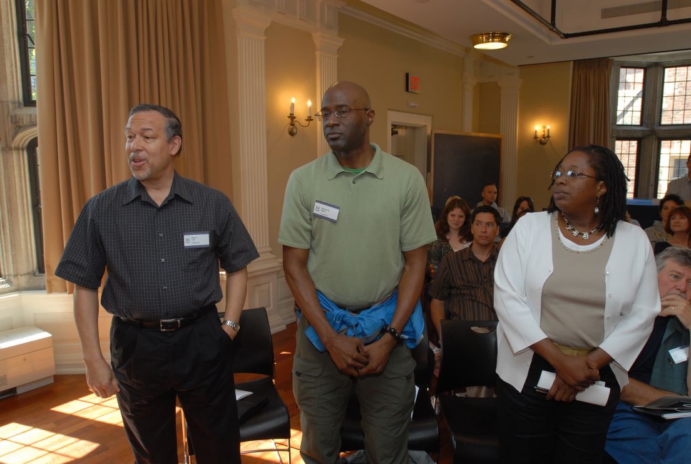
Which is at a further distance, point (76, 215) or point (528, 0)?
point (528, 0)

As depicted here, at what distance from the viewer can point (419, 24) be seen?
5.29 metres

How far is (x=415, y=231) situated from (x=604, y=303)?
25.6 inches

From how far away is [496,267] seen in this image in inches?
68.8

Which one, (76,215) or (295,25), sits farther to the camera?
(295,25)

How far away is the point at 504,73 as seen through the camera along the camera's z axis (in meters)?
8.27

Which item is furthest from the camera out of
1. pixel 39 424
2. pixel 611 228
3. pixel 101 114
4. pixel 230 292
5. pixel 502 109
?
pixel 502 109

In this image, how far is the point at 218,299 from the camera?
70.8 inches

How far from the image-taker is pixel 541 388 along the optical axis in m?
1.57

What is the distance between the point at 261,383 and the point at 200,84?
2.75 m

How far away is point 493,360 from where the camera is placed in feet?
7.54

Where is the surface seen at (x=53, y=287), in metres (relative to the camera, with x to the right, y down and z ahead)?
(-2.24, 0.43, 3.58)

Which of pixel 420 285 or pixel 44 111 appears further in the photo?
pixel 44 111

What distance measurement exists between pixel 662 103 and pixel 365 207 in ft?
36.3

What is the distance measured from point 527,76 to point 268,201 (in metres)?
6.10

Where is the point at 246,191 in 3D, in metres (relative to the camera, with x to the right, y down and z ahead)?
(-0.94, -0.38, 4.41)

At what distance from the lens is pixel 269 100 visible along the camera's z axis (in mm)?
4590

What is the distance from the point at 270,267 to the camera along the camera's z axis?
460 cm

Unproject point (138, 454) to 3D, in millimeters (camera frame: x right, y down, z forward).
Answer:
(-783, 843, 1766)

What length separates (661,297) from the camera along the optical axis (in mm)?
1898

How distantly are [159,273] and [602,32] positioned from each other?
18.8 feet

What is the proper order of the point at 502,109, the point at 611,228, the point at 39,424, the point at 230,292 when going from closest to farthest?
the point at 611,228
the point at 230,292
the point at 39,424
the point at 502,109

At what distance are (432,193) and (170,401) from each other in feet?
18.3
